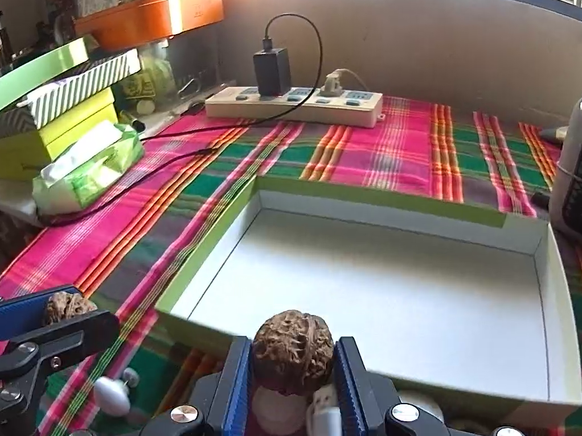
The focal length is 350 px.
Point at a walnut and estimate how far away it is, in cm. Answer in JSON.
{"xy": [293, 345], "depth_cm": 10.8}
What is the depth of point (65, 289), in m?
0.151
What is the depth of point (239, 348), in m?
0.109
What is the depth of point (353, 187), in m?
0.257
